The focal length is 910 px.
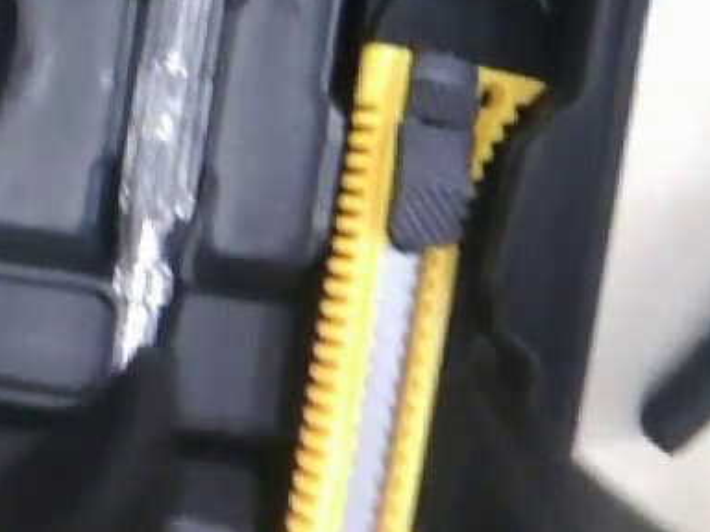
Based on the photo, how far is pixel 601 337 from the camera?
194 millimetres

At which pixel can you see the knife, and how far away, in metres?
[391, 342], 0.177 metres

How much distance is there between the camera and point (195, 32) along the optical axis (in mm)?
166

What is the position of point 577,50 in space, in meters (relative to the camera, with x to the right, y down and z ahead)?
(0.041, -0.040, 0.170)

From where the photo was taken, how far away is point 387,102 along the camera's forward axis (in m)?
0.172

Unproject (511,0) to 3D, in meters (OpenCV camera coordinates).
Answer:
(0.030, -0.051, 0.175)

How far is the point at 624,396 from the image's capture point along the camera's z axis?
0.640 ft

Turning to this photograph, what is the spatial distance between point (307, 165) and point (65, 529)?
0.107 meters

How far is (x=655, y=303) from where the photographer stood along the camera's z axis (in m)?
0.193

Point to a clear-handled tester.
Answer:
(169, 100)

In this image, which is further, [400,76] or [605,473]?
[605,473]

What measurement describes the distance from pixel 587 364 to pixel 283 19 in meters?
0.084

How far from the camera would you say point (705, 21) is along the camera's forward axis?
0.187 metres

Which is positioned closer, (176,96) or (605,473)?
(176,96)

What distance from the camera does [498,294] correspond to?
0.561 ft

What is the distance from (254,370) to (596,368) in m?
0.070

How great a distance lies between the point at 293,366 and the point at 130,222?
0.144 ft

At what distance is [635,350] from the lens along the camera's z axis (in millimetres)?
194
